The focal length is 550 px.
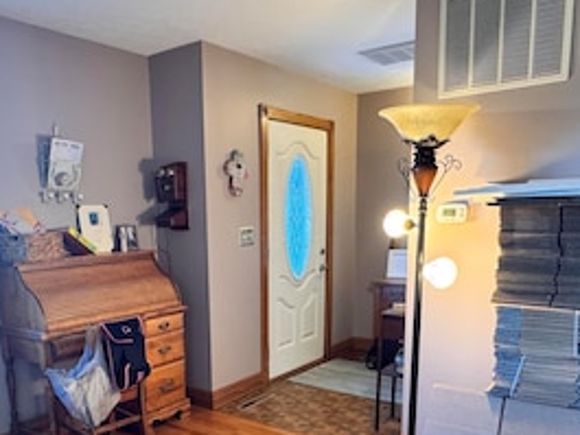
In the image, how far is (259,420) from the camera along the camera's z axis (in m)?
3.56

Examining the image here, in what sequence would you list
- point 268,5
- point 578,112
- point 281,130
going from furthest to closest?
point 281,130 → point 268,5 → point 578,112

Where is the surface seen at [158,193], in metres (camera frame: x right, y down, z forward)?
(-0.95, -0.14, 3.95)

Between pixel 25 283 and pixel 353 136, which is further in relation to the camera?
pixel 353 136

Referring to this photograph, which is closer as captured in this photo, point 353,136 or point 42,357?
point 42,357

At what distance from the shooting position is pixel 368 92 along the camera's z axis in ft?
17.9

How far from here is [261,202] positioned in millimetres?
4296

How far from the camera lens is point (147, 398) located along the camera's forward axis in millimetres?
3320

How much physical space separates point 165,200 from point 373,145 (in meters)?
2.33

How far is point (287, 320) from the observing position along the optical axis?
463 centimetres

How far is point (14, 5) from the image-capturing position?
305 cm

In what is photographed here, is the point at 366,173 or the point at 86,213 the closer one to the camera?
the point at 86,213

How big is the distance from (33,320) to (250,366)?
5.86 ft

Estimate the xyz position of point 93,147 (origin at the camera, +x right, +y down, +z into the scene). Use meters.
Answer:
(-1.29, -0.42, 3.61)

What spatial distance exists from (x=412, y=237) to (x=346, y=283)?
2.68m

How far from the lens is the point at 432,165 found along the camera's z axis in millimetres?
2590

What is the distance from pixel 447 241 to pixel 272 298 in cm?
189

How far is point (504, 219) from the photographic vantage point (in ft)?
8.15

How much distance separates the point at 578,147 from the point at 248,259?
228 centimetres

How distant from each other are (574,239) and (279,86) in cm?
270

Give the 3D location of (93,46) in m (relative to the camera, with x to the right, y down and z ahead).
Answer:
(-1.27, -1.04, 3.67)

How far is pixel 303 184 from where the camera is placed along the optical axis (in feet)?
15.8

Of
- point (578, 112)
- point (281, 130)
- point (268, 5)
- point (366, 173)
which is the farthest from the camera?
point (366, 173)
